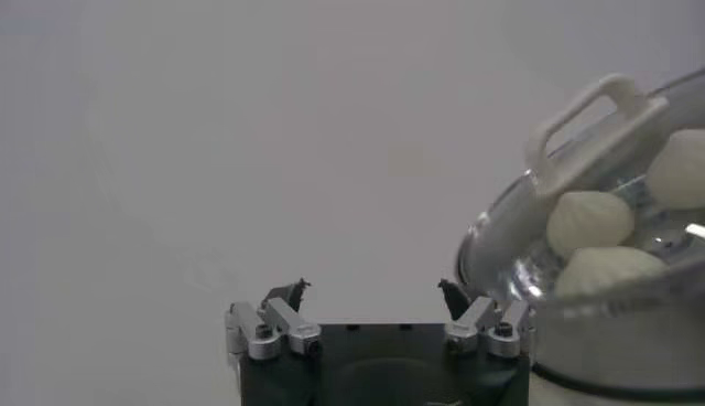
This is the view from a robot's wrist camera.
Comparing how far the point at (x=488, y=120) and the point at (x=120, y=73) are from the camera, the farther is the point at (x=488, y=120).
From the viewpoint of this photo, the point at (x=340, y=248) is 59cm away.
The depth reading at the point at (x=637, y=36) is 65cm.
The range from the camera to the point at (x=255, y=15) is 55cm.
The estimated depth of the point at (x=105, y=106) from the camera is 53cm.
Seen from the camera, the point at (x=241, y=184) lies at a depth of 56cm.
